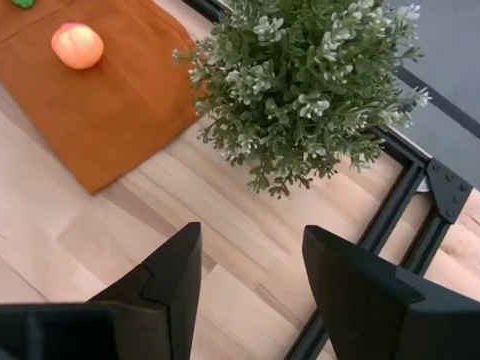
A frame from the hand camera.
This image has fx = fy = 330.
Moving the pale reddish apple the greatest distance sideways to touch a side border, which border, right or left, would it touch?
right
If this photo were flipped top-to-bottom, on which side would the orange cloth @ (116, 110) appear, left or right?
left
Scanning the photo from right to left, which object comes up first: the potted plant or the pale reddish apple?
the potted plant
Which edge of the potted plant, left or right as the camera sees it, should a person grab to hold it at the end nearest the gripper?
left
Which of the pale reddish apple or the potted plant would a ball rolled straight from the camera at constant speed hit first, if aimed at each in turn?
the potted plant
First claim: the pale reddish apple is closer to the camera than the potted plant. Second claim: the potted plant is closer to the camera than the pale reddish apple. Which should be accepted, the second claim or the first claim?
the second claim
